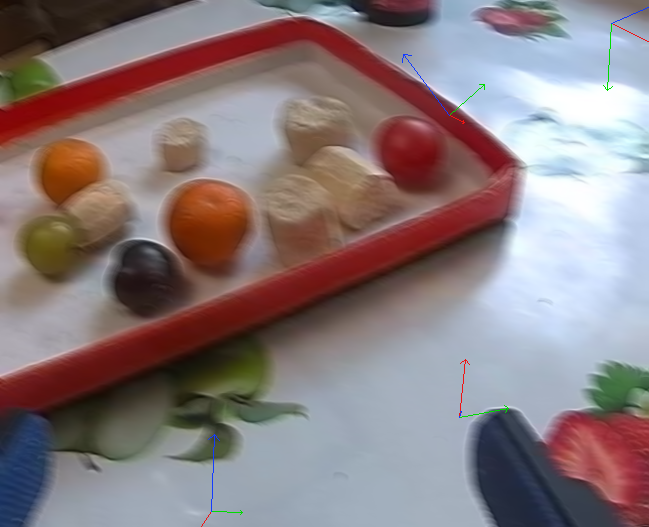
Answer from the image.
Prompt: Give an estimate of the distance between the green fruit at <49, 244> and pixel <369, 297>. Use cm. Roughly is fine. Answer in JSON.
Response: {"answer_cm": 14}

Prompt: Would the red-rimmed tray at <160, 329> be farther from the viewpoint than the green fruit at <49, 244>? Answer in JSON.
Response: {"answer": false}

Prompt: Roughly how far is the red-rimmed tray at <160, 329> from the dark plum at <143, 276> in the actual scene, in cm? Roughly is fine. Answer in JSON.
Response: {"answer_cm": 4}

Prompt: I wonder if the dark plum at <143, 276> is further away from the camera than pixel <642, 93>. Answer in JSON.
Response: {"answer": false}

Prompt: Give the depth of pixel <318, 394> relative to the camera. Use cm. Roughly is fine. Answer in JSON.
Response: {"answer_cm": 21}

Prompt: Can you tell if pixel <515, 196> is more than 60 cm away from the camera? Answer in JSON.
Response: {"answer": false}

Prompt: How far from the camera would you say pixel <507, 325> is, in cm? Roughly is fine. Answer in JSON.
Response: {"answer_cm": 23}

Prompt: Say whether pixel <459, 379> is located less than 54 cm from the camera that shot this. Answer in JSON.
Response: {"answer": true}

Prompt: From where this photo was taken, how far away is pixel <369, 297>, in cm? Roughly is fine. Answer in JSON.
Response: {"answer_cm": 25}

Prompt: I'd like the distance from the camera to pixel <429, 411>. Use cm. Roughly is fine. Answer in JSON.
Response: {"answer_cm": 21}

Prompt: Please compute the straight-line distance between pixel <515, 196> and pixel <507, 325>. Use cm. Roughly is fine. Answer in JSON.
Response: {"answer_cm": 6}

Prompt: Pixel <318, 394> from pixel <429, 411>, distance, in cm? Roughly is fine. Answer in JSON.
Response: {"answer_cm": 4}

